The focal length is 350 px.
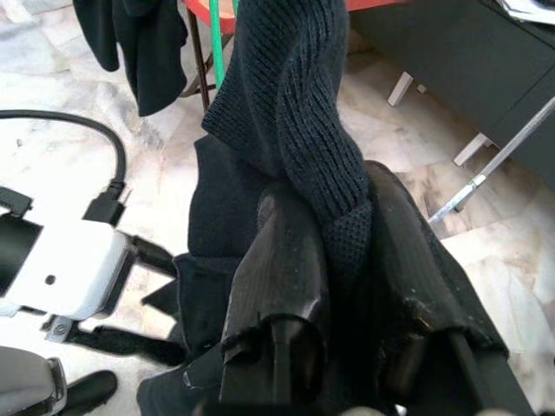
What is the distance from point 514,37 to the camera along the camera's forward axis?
39.67 inches

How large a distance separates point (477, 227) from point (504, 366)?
132.2 cm

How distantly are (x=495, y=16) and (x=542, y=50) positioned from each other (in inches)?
6.43

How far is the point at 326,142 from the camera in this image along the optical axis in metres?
0.07

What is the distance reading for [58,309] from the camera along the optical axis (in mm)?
183

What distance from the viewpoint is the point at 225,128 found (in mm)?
92

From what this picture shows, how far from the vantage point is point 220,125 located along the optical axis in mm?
92

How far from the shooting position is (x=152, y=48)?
0.55 metres

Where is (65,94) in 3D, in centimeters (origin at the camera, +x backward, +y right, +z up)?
(-124.6, -75.6, 39.4)

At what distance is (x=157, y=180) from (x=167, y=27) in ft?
2.09

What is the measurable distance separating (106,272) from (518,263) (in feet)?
4.41

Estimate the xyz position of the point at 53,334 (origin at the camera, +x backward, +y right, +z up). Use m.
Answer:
(-0.198, -0.127, -0.073)

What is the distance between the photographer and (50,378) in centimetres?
47.4

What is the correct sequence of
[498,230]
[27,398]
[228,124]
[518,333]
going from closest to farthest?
[228,124], [27,398], [518,333], [498,230]

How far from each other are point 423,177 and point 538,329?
1.963 feet

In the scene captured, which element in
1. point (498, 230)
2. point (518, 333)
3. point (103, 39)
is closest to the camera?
point (103, 39)

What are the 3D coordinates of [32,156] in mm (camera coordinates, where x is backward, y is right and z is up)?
(-1099, -770, 154)

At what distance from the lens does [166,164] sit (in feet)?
3.75

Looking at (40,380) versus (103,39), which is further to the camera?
(103,39)

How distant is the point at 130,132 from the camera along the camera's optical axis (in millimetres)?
1189

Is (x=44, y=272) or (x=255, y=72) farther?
(x=44, y=272)

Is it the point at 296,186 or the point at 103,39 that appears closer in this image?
the point at 296,186

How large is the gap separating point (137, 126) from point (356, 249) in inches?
50.33
